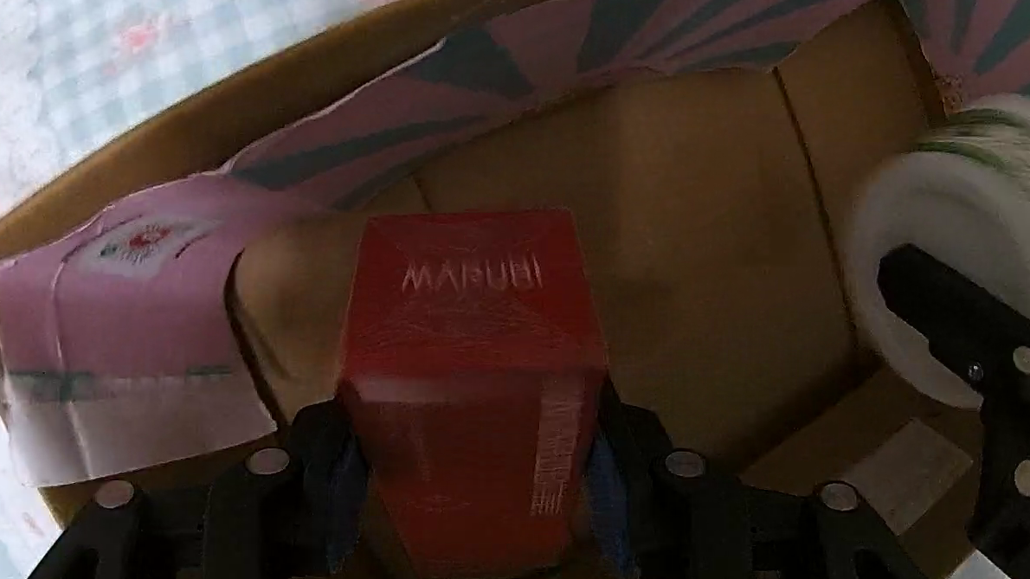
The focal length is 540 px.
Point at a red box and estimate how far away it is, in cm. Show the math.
Pixel: (476, 361)
Opposite edges: (343, 400), (599, 391)
Size in pixels = √((599 − 343)² + (400 − 391)²) = 256 px
Actual size ≈ 4.2 cm
Depth = focal length × actual size / size in pixels = 540 × 4.2 / 256 = 8.9 cm
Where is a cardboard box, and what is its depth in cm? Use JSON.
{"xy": [706, 193], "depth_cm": 16.6}
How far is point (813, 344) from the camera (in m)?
0.171
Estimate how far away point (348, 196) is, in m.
0.140
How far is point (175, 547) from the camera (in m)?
0.062
